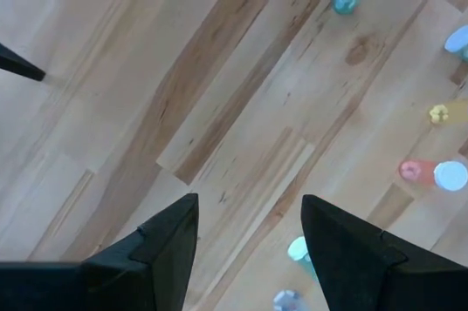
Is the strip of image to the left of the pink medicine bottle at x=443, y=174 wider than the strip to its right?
Yes

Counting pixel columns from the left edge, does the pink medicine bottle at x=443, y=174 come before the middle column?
No

